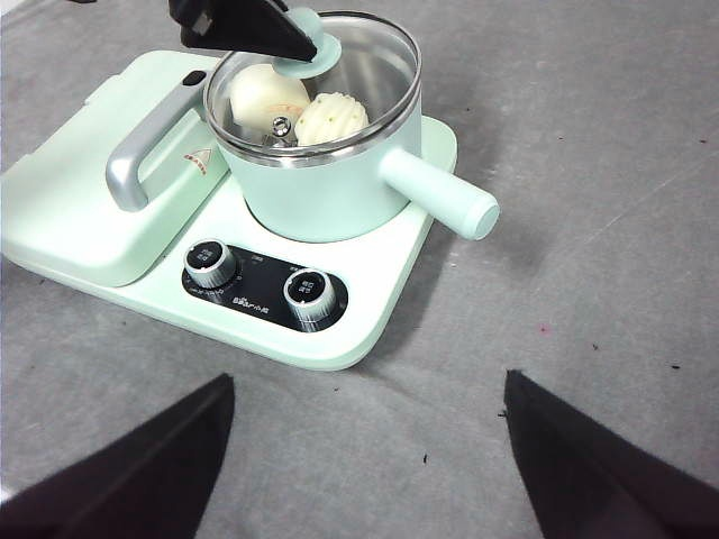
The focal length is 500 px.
* **camera range to the grey tabletop @ x=585, y=225:** 43.4 cm.
* **camera range to pixel x=23, y=240:** 38.8 cm.
* **camera range to pixel x=170, y=183:** 40.0 cm.
* **camera range to pixel x=685, y=420:** 33.2 cm.
* **camera range to pixel x=188, y=170:** 41.0 cm.
* **camera range to pixel x=112, y=60:** 69.4 cm.
* **pixel x=335, y=180 z-depth:** 33.6 cm.
